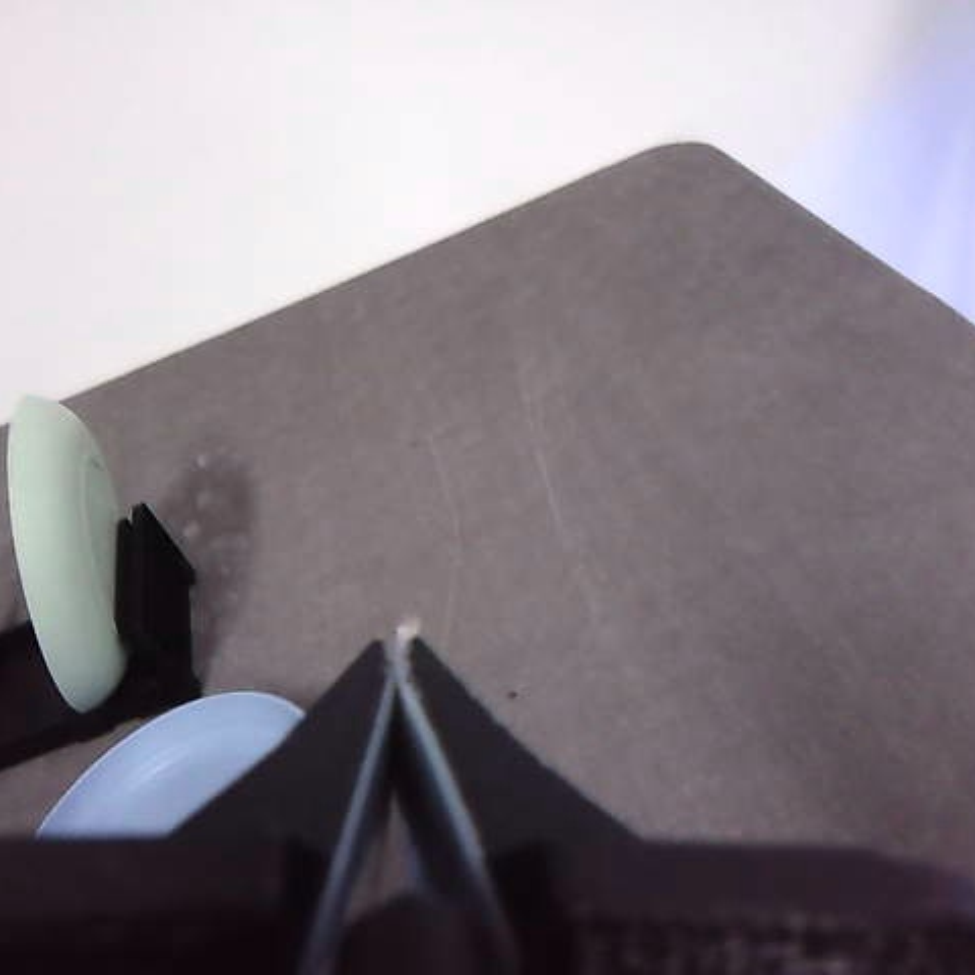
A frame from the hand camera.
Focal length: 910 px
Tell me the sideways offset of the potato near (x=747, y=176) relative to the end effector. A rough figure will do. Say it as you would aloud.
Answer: Potato not visible.
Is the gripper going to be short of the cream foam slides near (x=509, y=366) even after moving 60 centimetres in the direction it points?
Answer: Not in frame.
